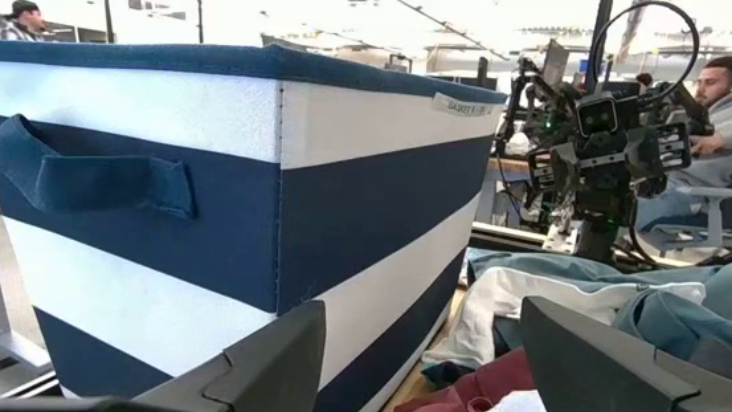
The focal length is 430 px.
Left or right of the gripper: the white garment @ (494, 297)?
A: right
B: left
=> A
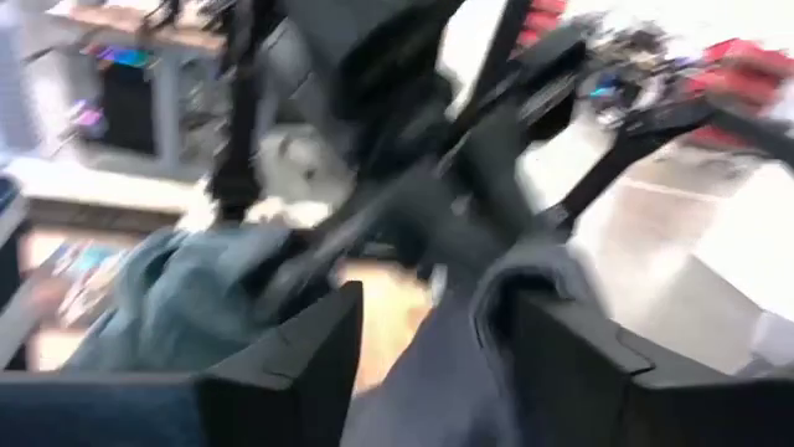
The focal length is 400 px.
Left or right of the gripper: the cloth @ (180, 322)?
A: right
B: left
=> B
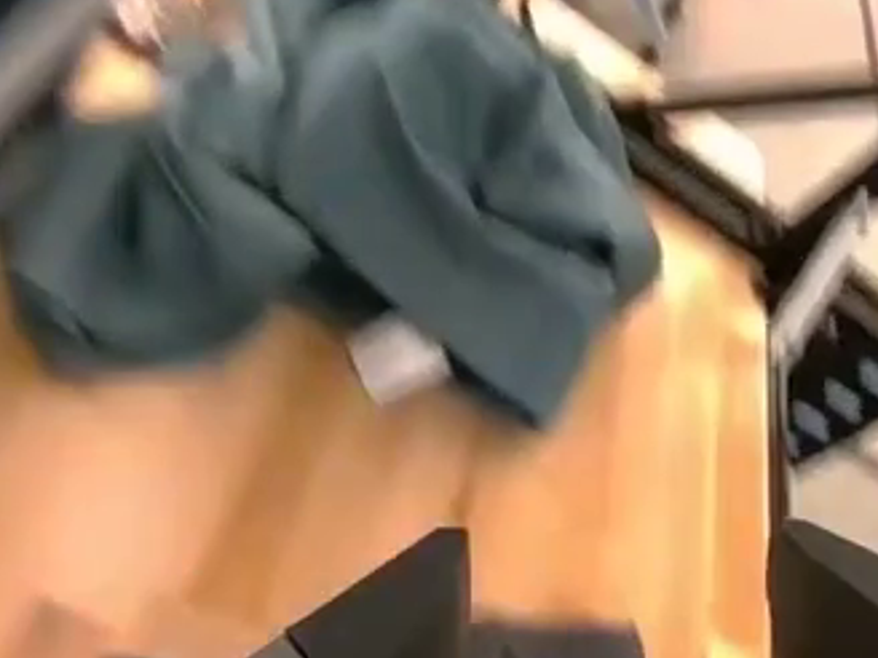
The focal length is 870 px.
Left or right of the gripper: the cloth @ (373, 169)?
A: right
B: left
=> B
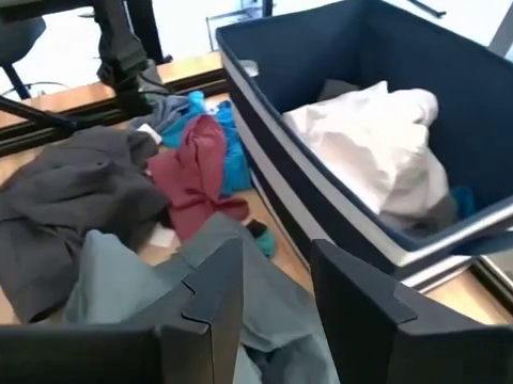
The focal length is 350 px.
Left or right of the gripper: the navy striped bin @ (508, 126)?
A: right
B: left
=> A
